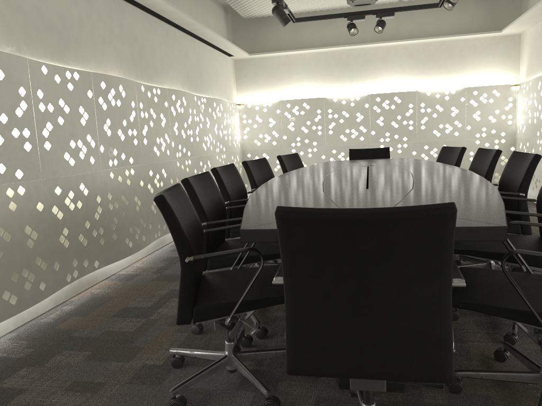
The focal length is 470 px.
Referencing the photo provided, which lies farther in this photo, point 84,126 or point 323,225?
point 84,126

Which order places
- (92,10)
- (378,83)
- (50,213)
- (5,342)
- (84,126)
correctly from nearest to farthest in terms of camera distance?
(5,342) → (50,213) → (84,126) → (92,10) → (378,83)

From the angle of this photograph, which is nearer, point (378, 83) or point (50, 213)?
point (50, 213)

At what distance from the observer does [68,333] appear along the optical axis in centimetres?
236

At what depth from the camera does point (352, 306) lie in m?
1.15

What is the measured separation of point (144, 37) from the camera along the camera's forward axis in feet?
13.0

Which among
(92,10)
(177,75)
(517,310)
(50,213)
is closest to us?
(517,310)

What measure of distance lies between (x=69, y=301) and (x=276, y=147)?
13.5 feet

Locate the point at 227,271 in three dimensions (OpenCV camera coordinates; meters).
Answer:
(-0.18, 0.29, 1.94)

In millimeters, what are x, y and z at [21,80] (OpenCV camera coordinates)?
(-1303, -642, 2450)

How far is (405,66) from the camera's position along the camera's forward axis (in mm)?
6160

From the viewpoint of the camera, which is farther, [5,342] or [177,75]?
[177,75]

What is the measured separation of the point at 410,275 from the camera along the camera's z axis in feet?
3.65

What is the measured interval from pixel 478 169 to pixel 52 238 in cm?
293

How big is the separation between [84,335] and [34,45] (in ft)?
5.37

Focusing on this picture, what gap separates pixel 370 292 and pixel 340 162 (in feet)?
10.9

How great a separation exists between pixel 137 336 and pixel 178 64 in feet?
10.3

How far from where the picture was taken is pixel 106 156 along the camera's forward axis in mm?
3250

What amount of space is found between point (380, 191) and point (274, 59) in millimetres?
4831

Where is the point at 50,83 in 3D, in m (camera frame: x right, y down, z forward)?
(-1.27, -0.69, 2.70)

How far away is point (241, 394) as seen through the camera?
1710 millimetres

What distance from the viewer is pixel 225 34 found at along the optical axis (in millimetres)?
6235

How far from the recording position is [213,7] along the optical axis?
577cm
